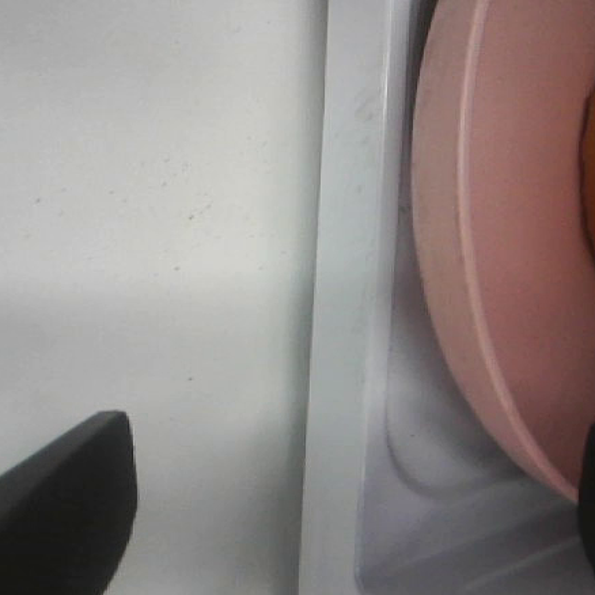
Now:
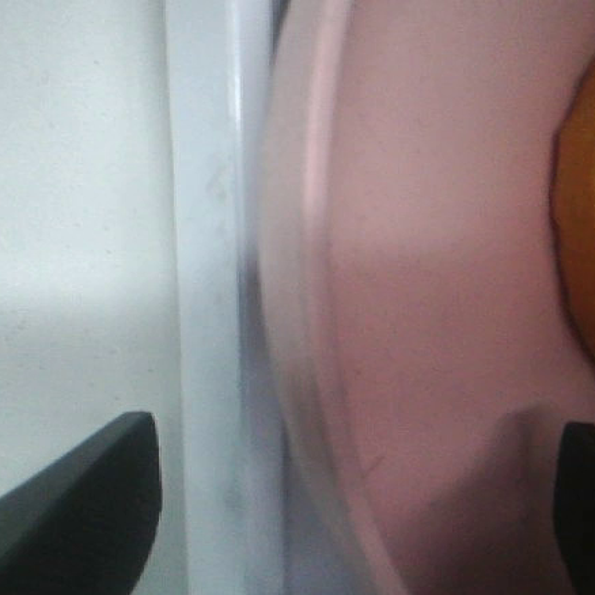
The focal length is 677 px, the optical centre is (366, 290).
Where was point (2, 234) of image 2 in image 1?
[204, 135]
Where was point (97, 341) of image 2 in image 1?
[254, 218]
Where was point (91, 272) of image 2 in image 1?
[255, 169]
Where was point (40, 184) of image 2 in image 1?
[229, 103]
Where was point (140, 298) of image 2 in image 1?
[284, 192]
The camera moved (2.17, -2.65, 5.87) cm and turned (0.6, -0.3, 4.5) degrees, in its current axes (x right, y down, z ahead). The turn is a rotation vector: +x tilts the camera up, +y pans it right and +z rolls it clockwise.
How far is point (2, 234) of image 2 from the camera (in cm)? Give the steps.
Same point in image 1: (204, 135)
Lens distortion: small
Corrected for the turn = (204, 135) rotated by (-0.6, 0.3, -4.5) degrees = (197, 156)
Disparity in x = 197 - 2 = 195 px
Pixels from centre = 197 - 366 = -169 px
Depth = (focal length · move right - pixels from centre · move ahead) / disparity = (677 · 2.17 - (-169) · 5.87) / 195 = (1469.09 - (-992.03)) / 195 = 2461.12 / 195 = 12.6 cm
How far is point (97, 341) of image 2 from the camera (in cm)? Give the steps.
Same point in image 1: (254, 218)
Lens distortion: small
Corrected for the turn = (254, 218) rotated by (-0.6, 0.3, -4.5) degrees = (253, 234)
Disparity in x = 253 - 97 = 156 px
Pixels from centre = 253 - 366 = -113 px
Depth = (focal length · move right - pixels from centre · move ahead) / disparity = (677 · 2.17 - (-113) · 5.87) / 156 = (1469.09 - (-663.31)) / 156 = 2132.4 / 156 = 13.7 cm
